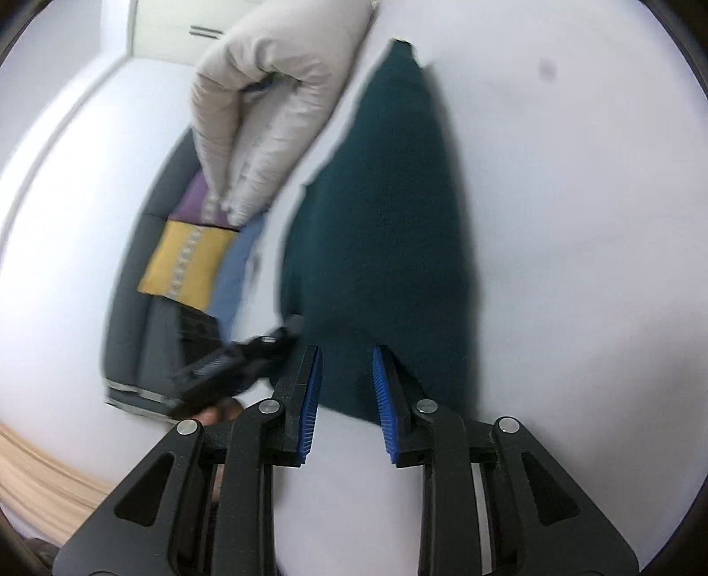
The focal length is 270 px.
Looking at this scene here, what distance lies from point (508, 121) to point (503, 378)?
0.485ft

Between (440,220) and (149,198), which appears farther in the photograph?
(149,198)

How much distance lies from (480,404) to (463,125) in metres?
0.180

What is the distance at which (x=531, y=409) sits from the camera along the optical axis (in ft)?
0.283

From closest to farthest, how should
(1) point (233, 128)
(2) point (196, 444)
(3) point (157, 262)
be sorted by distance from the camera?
(2) point (196, 444), (1) point (233, 128), (3) point (157, 262)

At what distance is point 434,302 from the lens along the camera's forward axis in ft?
0.460

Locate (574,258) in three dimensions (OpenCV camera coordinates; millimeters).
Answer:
(92, -14, 85)

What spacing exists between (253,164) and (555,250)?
954 millimetres

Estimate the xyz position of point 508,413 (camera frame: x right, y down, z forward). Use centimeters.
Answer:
(6.6, 5.2, 9.4)

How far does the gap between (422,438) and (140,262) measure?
184.7 cm

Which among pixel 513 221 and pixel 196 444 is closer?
pixel 196 444

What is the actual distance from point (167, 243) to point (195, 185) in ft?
1.336

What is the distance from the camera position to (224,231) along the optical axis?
1.383m

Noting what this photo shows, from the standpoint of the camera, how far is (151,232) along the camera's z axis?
4.548ft

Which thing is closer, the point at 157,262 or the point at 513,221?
the point at 513,221

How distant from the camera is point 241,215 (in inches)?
45.41

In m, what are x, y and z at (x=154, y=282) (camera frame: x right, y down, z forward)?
(-1.114, -0.050, 1.248)

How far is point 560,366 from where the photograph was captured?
0.081 m

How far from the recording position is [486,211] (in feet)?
0.435

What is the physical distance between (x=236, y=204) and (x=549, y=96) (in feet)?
3.978

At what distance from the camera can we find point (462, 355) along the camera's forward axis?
12.4 cm

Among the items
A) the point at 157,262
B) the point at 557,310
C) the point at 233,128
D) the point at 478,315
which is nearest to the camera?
the point at 557,310

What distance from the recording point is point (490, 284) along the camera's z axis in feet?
0.401
